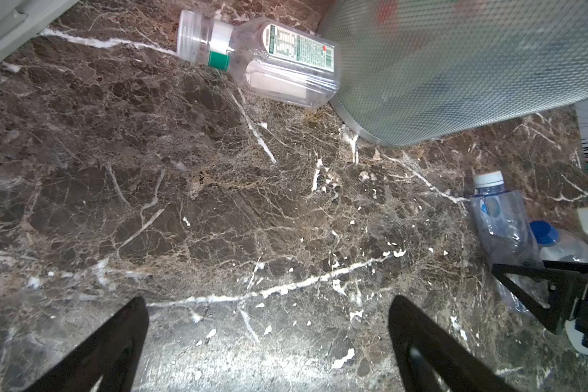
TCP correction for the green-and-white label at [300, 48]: Right: 4 centimetres; up: 8 centimetres.
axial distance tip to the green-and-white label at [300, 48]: 20 centimetres.
